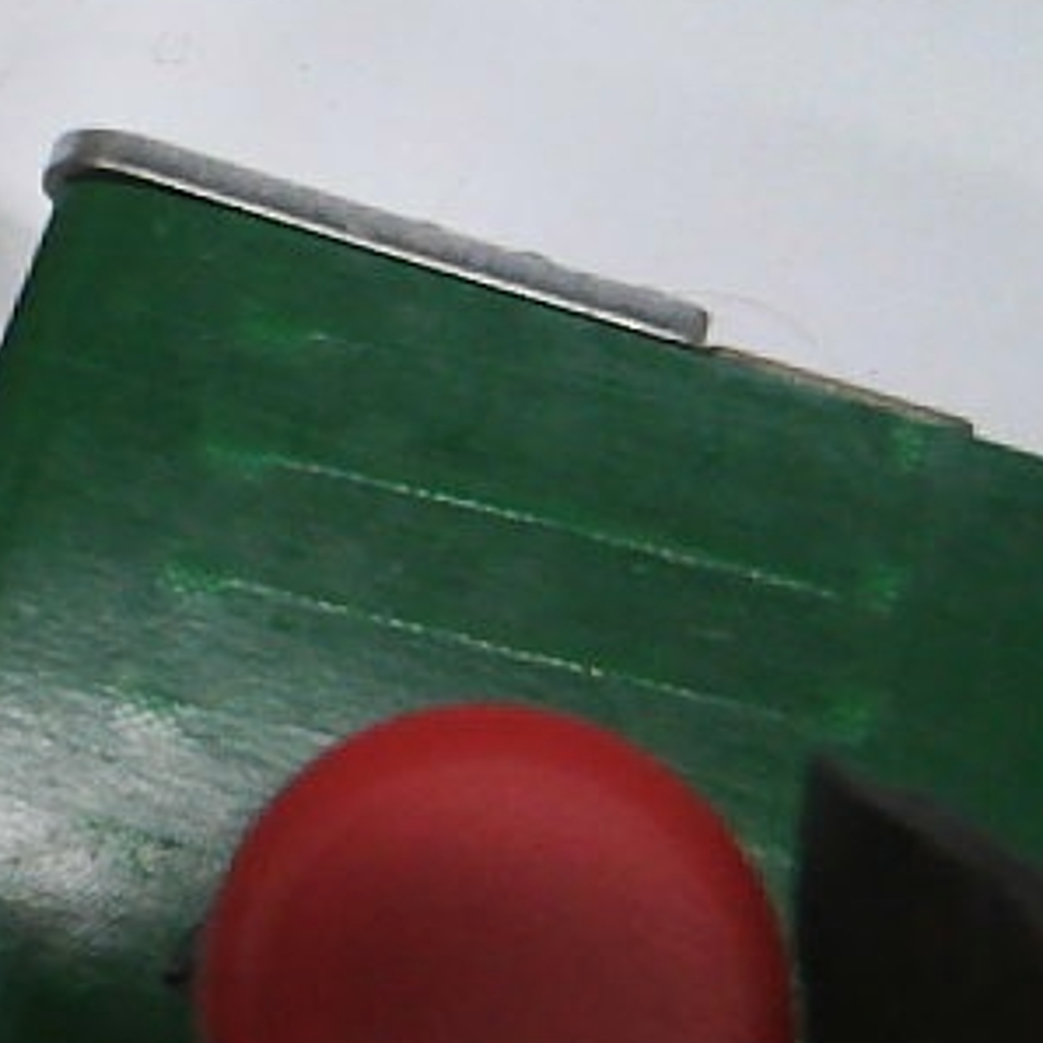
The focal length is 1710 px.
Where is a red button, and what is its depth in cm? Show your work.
Pixel: (502, 1002)
Endpoints: (201, 1022), (789, 1022)
Size in the image = 789 - 201 = 588 px
Actual size ≈ 4.0 cm
Distance from the camera = focal length * actual size / size in the image = 1710 * 4.0 / 588 = 11.6 cm
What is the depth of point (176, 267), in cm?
19.8
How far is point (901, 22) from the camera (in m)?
0.29
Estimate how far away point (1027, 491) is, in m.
0.20
